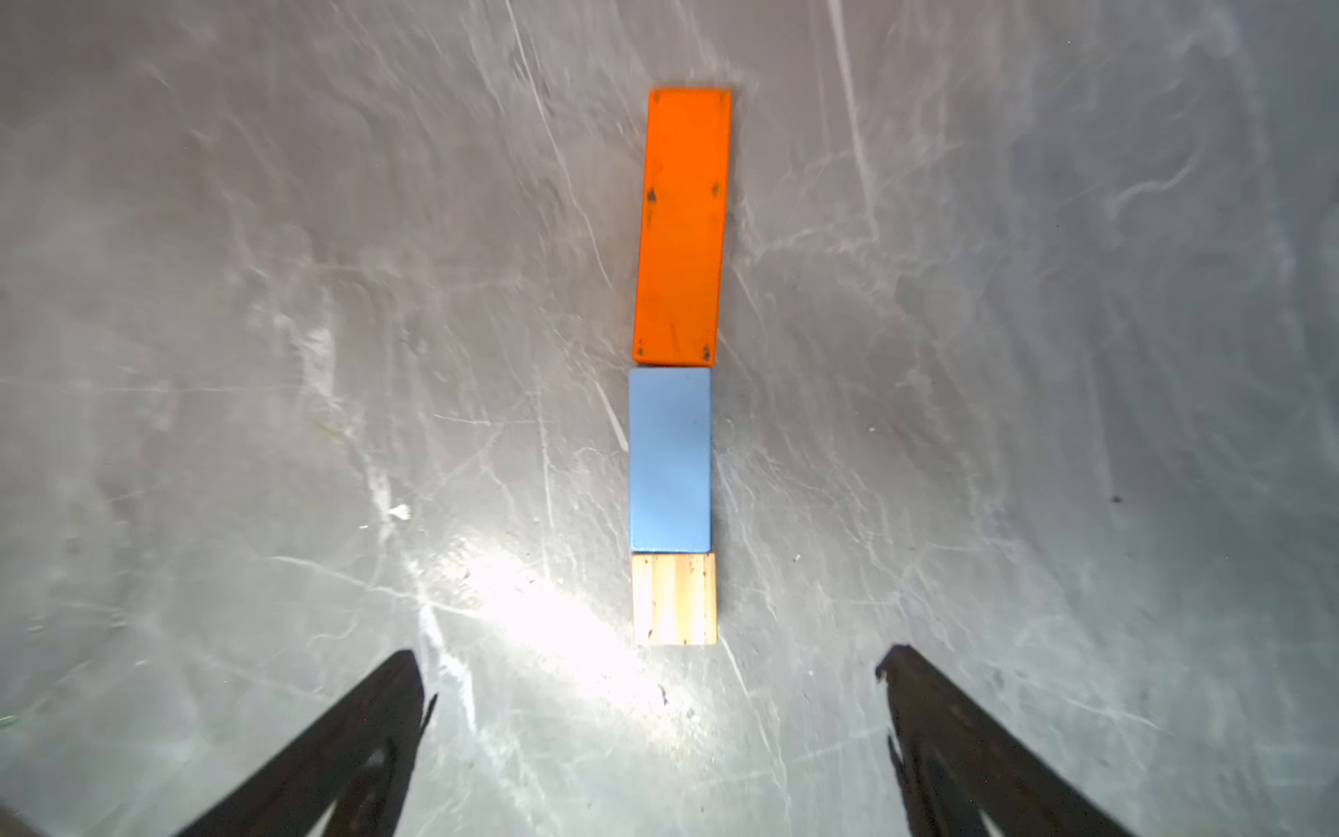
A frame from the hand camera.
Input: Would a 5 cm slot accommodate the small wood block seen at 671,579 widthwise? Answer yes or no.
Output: yes
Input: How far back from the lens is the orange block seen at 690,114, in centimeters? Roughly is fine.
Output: 16 cm
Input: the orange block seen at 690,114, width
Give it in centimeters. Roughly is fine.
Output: 3 cm
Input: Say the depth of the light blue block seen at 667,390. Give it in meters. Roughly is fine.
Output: 0.16 m
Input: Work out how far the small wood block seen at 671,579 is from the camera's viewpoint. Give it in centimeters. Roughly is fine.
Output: 16 cm
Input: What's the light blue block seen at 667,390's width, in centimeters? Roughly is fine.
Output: 3 cm
